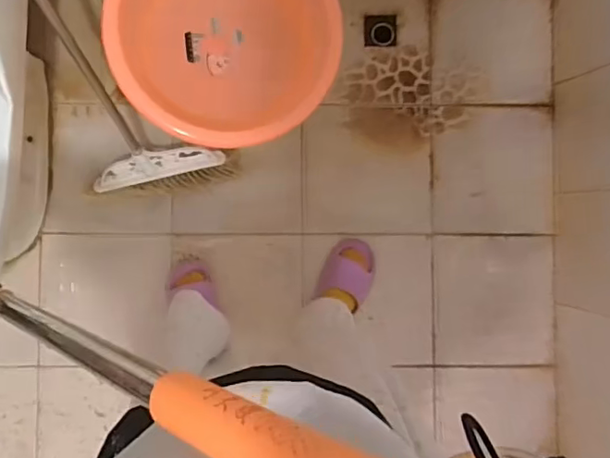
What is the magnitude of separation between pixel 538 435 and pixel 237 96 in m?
0.962

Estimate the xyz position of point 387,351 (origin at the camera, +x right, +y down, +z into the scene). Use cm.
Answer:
(16.9, 25.6, 126.8)

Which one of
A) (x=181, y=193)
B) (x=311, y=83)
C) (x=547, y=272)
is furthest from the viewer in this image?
(x=547, y=272)

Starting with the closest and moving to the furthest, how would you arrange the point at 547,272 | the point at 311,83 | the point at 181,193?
the point at 311,83 < the point at 181,193 < the point at 547,272

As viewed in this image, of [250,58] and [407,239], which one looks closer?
[250,58]

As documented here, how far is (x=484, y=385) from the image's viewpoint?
4.265 ft

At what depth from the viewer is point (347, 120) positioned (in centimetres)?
127.6

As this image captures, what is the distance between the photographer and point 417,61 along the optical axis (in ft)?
4.198

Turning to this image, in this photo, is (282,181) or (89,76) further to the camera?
(282,181)

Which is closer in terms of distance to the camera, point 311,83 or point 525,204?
point 311,83

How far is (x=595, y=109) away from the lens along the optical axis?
125.5cm

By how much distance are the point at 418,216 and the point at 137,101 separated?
70.0 cm

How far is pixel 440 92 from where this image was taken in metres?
1.271

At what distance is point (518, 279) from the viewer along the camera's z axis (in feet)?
4.342

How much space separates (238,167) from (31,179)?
441 mm

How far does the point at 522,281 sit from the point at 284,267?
1.697ft

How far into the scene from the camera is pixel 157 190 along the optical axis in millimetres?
1167

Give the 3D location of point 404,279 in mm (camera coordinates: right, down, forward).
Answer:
(209, 107, 1285)

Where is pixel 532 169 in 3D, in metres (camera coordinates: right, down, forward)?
(0.481, -0.130, 1.295)

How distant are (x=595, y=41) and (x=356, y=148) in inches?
20.48

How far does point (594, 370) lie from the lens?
125.0cm

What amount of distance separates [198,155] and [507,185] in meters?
0.690

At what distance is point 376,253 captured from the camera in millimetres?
1271
